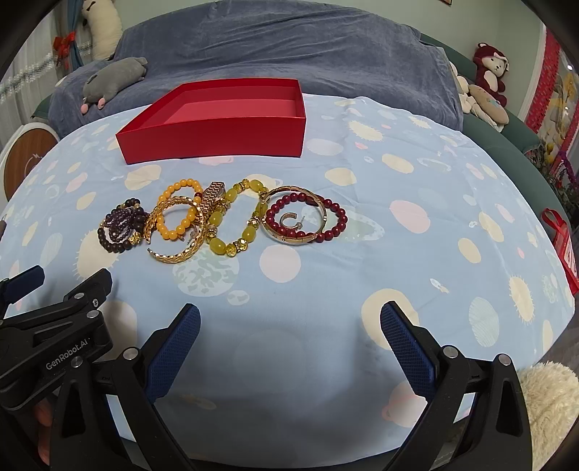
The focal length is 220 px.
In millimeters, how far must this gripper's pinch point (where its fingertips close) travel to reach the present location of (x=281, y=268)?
36

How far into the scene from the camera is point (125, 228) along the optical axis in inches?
6.42

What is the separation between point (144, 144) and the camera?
0.702 ft

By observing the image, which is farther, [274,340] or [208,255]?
[208,255]

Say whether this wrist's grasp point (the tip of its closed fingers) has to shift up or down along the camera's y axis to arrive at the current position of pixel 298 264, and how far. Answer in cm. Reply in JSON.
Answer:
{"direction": "up", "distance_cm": 2.2}

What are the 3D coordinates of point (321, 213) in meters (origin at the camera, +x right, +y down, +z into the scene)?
(0.027, -0.026, 0.195)

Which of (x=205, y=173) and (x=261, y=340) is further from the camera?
(x=205, y=173)

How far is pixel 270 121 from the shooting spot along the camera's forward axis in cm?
21.0

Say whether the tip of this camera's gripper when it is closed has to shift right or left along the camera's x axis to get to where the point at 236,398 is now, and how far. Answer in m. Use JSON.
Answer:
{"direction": "left", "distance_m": 0.032}

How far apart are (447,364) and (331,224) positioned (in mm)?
146

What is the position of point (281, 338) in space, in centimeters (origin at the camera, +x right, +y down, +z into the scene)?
(-0.5, 5.8, 12.9)

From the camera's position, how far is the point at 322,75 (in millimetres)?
778

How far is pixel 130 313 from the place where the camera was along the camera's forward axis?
12.5 centimetres

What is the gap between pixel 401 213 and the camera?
204 mm

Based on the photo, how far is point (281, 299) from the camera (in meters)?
0.14

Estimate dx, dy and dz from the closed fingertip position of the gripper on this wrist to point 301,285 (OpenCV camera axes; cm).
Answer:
(0.7, -0.8, 2.3)

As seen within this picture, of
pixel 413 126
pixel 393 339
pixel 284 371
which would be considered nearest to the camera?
pixel 393 339

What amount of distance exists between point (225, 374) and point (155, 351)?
58mm

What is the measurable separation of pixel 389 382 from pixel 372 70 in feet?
4.39

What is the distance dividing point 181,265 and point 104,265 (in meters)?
0.08

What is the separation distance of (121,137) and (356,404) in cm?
35.2

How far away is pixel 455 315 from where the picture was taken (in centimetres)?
14.0

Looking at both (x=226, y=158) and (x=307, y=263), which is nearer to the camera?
(x=307, y=263)

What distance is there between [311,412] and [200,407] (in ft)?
0.21

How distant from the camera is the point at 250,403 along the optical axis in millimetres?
103

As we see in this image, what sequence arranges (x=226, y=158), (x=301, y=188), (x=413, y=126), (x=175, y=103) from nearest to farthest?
(x=301, y=188)
(x=226, y=158)
(x=175, y=103)
(x=413, y=126)

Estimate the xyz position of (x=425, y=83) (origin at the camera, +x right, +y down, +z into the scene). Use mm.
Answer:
(763, -905, 851)
